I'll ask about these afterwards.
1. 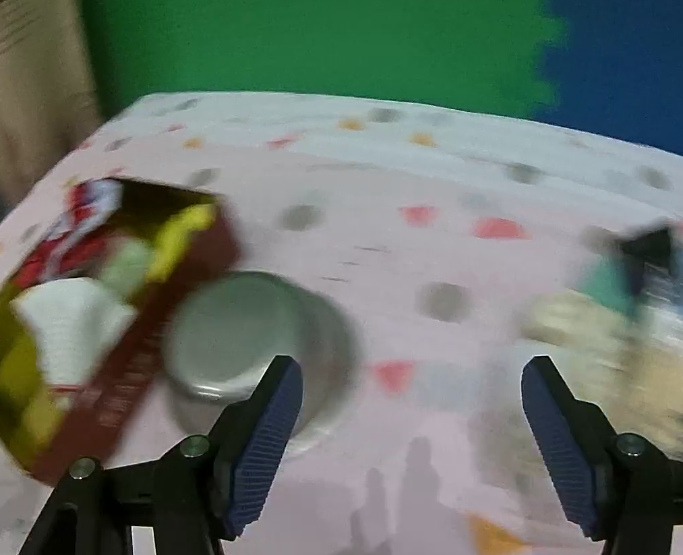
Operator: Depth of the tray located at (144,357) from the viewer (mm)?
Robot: 240 mm
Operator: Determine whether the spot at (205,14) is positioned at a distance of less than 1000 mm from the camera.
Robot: Yes
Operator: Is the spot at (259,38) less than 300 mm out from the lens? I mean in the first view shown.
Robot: No
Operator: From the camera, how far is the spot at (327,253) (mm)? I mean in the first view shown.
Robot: 306 mm
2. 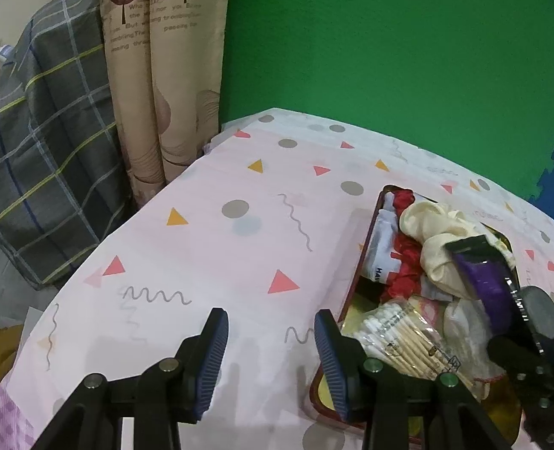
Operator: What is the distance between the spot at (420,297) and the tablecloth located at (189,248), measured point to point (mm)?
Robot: 220 mm
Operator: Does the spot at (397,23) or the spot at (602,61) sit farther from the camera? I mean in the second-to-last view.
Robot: The spot at (397,23)
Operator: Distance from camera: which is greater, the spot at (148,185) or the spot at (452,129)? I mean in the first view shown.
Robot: The spot at (452,129)
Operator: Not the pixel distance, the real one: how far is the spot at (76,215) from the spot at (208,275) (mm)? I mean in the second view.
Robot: 463 mm
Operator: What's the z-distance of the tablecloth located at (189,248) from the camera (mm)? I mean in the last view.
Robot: 255 mm
